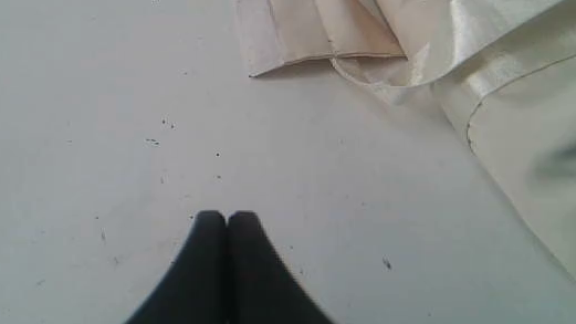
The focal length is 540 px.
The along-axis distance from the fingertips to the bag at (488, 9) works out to 0.162 m.
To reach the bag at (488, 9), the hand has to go right.
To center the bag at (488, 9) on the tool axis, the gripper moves 0.127 m to the right and 0.023 m up.
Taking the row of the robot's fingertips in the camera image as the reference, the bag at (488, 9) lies above it.
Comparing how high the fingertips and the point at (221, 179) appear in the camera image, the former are lower.
